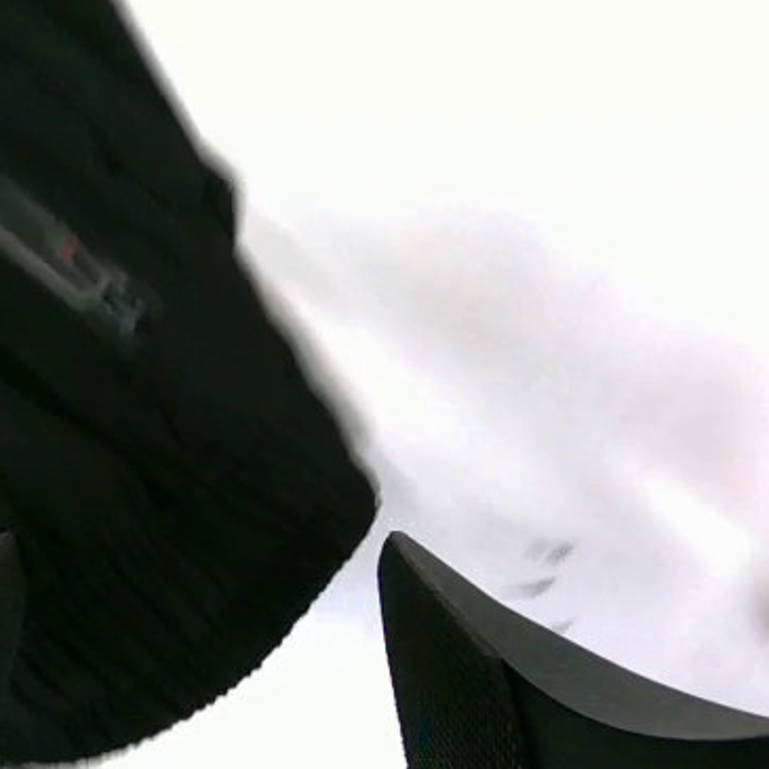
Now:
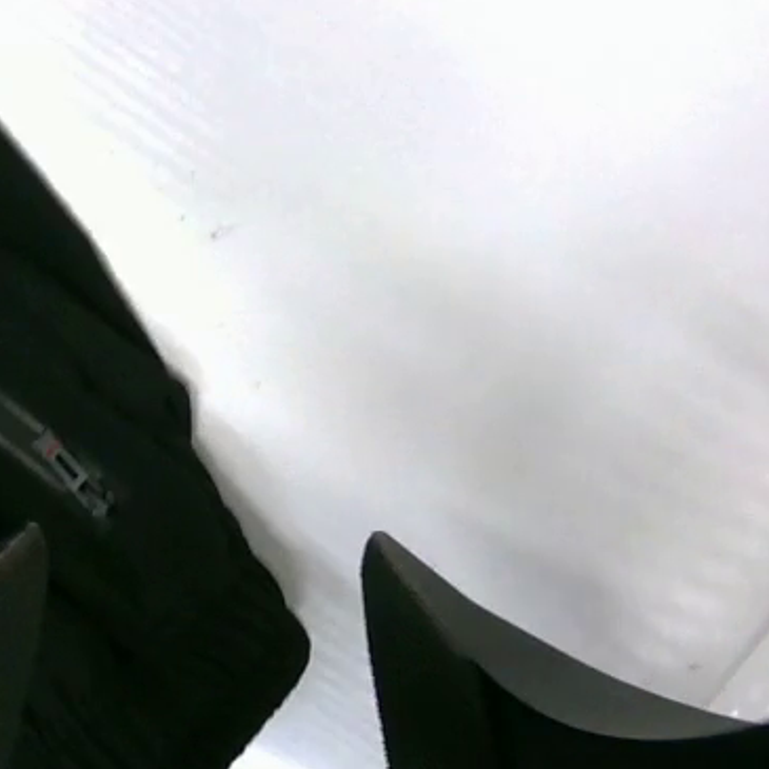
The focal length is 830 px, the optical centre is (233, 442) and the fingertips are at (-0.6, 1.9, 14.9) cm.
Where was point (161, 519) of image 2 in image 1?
[198, 338]
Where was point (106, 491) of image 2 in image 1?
[135, 299]
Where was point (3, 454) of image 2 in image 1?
[8, 255]
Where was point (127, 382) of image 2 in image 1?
[158, 164]
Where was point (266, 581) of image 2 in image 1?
[325, 420]
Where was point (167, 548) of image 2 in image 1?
[206, 374]
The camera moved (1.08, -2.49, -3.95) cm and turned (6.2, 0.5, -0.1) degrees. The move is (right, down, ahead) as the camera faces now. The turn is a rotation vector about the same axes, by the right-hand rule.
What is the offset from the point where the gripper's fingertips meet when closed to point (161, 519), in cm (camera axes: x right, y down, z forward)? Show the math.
Same point in image 1: (198, 338)
Lens distortion: small
With the camera's turn undone = (198, 338) rotated by (-6.2, -0.5, 0.1) degrees = (191, 428)
Disparity in y = 428 - 519 = -91 px
Pixels from centre = 428 - 442 = -14 px
Depth = (focal length · move down - pixels from centre · move ahead) / disparity = (830 · (-2.49) - (-14) · (-3.95)) / (-91) = (-2066.7 - 55.3) / (-91) = -2122 / (-91) = 23.3 cm
Right of the camera = (x - centre x) · depth / focal length = (161 - 233) · 23.3 / 830 = -2.0 cm
Down from the camera = (y - centre y) · depth / focal length = (519 - 442) · 23.3 / 830 = 2.2 cm
Offset = (right, down, depth) - fingertips = (-2.0, 2.2, 23.3) - (-0.6, 1.9, 14.9) = (-1.4, 0.3, 8.4) cm
Between the fingers? no
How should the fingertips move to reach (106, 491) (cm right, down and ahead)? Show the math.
Same point in image 1: (135, 299)
Lens distortion: small
With the camera's turn undone = (135, 299) rotated by (-6.2, -0.5, 0.1) degrees = (129, 390)
Disparity in y = 390 - 491 = -101 px
Pixels from centre = 390 - 442 = -52 px
Depth = (focal length · move down - pixels from centre · move ahead) / disparity = (830 · (-2.49) - (-52) · (-3.95)) / (-101) = (-2066.7 - 205.4) / (-101) = -2272.1 / (-101) = 22.5 cm
Right of the camera = (x - centre x) · depth / focal length = (106 - 233) · 22.5 / 830 = -3.4 cm
Down from the camera = (y - centre y) · depth / focal length = (491 - 442) · 22.5 / 830 = 1.3 cm
Offset = (right, down, depth) - fingertips = (-3.4, 1.3, 22.5) - (-0.6, 1.9, 14.9) = (-2.8, -0.6, 7.6) cm
Between the fingers? no
